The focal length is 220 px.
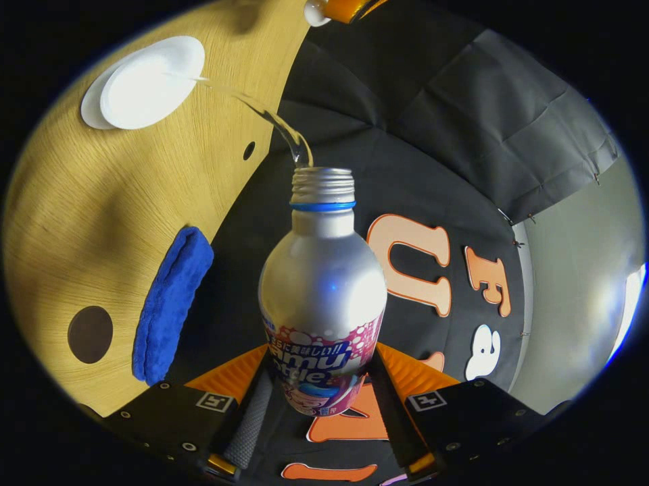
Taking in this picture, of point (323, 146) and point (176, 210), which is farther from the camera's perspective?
point (323, 146)

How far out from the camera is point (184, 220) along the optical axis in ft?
1.149

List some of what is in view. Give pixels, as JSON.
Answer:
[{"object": "silver metal water bottle", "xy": [323, 283]}]

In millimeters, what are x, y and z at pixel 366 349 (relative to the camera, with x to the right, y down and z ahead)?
(22, 63, 99)

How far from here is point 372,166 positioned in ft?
2.212

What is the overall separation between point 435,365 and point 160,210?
72.8 cm

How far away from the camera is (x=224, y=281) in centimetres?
43.3

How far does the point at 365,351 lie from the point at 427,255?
57.3 centimetres

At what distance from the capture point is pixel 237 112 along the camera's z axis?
350mm

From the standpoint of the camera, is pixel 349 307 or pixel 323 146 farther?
pixel 323 146

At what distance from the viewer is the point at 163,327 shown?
0.974ft

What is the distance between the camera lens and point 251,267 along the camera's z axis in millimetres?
462

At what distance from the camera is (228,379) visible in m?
0.084

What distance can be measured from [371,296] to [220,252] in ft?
1.516

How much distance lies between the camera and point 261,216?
530 mm

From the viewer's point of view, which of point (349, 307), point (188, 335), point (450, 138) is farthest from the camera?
point (450, 138)

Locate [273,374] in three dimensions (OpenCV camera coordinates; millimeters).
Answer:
(-34, 99, 118)

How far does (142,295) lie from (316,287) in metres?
0.359
